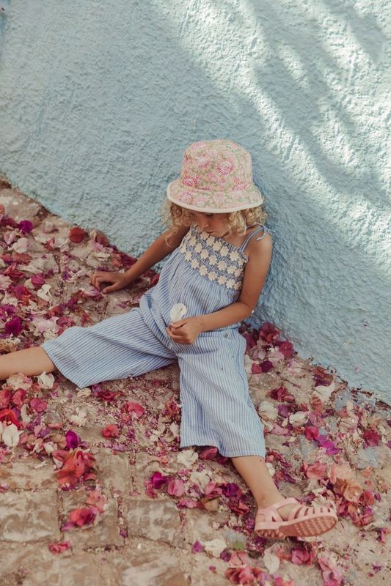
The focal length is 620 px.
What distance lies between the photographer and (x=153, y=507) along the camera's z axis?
208cm

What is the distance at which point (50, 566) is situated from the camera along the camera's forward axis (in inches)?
71.6

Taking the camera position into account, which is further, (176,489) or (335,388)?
(335,388)

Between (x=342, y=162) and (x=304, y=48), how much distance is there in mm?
455

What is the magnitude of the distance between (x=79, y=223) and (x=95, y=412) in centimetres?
122

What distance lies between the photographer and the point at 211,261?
261cm

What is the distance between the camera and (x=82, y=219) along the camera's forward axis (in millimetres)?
3264

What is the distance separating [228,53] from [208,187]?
0.63m

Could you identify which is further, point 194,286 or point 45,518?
point 194,286

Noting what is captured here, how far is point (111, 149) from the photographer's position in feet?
9.93

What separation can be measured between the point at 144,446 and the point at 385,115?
60.2 inches

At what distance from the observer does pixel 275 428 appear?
8.36ft

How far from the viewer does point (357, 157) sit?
2377 millimetres

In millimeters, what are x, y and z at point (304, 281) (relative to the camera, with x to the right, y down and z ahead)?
(477, -50, 2686)

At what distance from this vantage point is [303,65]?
2.37m

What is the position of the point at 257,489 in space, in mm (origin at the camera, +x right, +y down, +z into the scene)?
(223, 705, 2203)

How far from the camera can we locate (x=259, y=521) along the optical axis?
208cm

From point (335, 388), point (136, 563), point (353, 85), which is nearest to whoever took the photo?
point (136, 563)

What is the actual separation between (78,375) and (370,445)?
1238 millimetres

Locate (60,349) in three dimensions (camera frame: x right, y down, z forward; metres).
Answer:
(-0.56, 0.23, 2.54)

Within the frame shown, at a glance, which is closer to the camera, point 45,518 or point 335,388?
point 45,518

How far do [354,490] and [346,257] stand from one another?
0.92m

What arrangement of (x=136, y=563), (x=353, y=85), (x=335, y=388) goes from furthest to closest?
1. (x=335, y=388)
2. (x=353, y=85)
3. (x=136, y=563)
